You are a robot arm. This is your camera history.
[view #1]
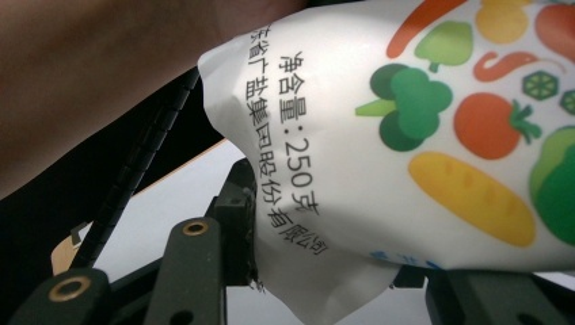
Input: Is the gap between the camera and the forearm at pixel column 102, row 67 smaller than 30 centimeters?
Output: yes
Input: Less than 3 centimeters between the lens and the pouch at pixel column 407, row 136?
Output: no
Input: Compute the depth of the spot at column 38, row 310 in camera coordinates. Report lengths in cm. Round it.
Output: about 5 centimeters
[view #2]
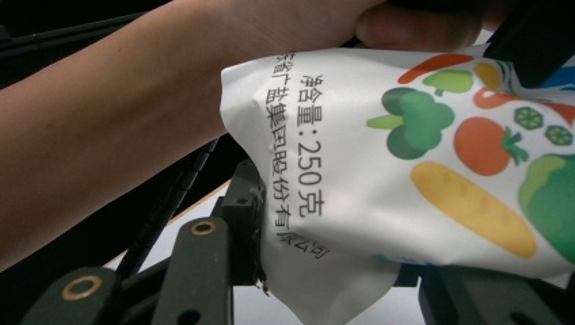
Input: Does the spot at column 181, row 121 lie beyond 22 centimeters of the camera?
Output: no
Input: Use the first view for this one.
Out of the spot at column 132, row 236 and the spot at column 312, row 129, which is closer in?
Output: the spot at column 312, row 129
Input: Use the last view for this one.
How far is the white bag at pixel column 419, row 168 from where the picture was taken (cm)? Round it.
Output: about 6 centimeters
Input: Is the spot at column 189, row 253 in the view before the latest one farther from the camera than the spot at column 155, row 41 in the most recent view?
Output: no
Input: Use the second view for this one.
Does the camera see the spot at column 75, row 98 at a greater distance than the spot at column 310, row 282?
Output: yes
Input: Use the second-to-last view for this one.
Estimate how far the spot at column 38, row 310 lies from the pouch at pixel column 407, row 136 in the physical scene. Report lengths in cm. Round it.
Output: about 8 centimeters
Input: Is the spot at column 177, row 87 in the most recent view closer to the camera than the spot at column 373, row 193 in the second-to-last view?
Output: no
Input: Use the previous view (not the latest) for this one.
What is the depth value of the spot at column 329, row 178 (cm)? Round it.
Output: about 6 centimeters
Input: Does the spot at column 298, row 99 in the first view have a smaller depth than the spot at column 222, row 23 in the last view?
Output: yes
